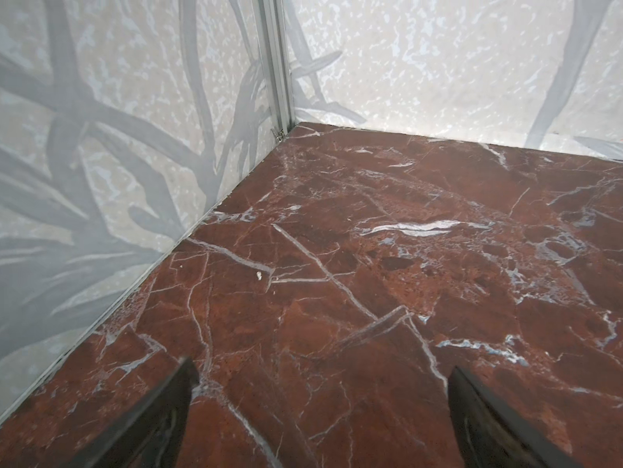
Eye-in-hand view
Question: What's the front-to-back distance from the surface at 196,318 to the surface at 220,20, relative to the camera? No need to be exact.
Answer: About 120mm

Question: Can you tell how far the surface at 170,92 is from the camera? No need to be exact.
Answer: About 298mm

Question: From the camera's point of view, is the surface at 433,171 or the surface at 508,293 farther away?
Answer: The surface at 433,171

